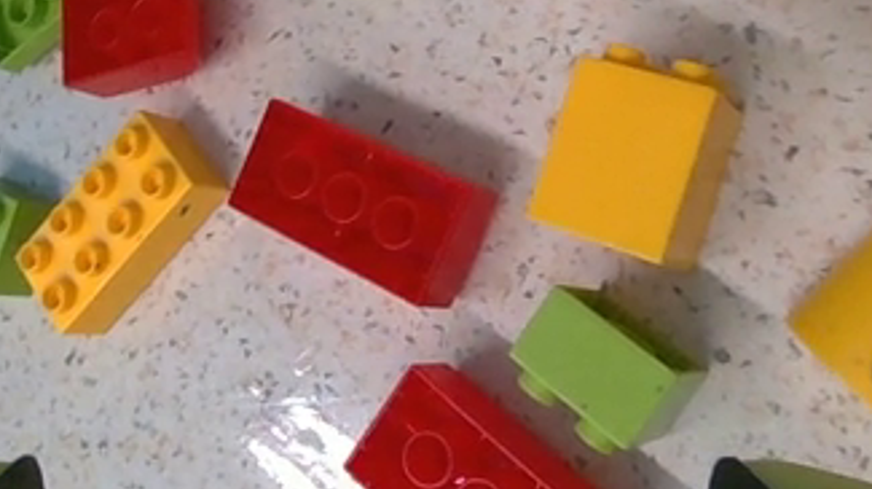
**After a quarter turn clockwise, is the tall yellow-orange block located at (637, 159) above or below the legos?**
below

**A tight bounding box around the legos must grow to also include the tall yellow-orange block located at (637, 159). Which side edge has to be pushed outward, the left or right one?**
right

